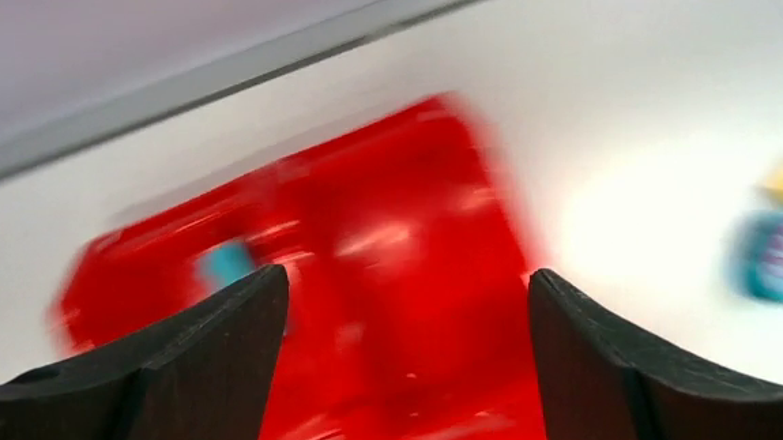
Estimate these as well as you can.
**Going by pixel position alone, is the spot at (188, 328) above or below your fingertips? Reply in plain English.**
The spot at (188, 328) appears below the fingertips in the picture.

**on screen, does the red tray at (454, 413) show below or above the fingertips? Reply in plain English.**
The red tray at (454, 413) appears below the fingertips in the image.

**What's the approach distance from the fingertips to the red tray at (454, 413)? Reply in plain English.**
Still 2.0 centimeters.

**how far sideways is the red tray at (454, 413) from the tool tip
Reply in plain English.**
Best guess: 2.2 centimeters to the right.

